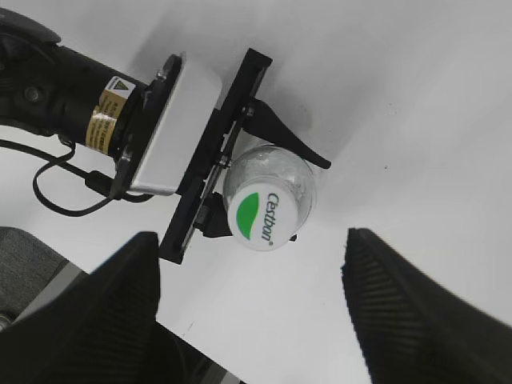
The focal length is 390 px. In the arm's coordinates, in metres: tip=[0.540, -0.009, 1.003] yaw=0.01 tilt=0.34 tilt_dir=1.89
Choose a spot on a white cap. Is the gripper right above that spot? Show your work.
White cap: pixel (262, 211)
Going straight down, the gripper lands at: (264, 224)
Gap right in the image ≈ -0.001 m
Gap up in the image ≈ 0.006 m
Image right, in the arm's axes = (cos(yaw), sin(yaw)) = (cos(0.01), sin(0.01)) = (1.000, 0.010)
Image up, in the arm's axes = (-sin(yaw), cos(yaw)) = (-0.010, 1.000)
Move = gap right · image right + gap up · image up = -0.001 · (1.000, 0.010) + 0.006 · (-0.010, 1.000) = (-0.001, 0.006) m
New position = tip + move = (0.540, -0.009) + (-0.001, 0.006) = (0.539, -0.003) m
Length of the move = √((-0.001)² + 0.006²) = 0.006 m
Lined up (within 0.02 m)? 0.006 < 0.02, so yes
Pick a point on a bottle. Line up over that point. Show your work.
Bottle: pixel (269, 183)
Going straight down, the gripper lands at: (264, 224)
Gap right in the image ≈ 0.002 m
Gap up in the image ≈ 0.017 m
Image right, in the arm's axes = (cos(yaw), sin(yaw)) = (cos(0.01), sin(0.01)) = (1.000, 0.010)
Image up, in the arm's axes = (-sin(yaw), cos(yaw)) = (-0.010, 1.000)
Move = gap right · image right + gap up · image up = 0.002 · (1.000, 0.010) + 0.017 · (-0.010, 1.000) = (0.002, 0.017) m
New position = tip + move = (0.540, -0.009) + (0.002, 0.017) = (0.542, 0.008) m
Length of the move = √(0.002² + 0.017²) = 0.017 m
Lined up before the move (within 0.02 m)? 0.017 < 0.02, so yes
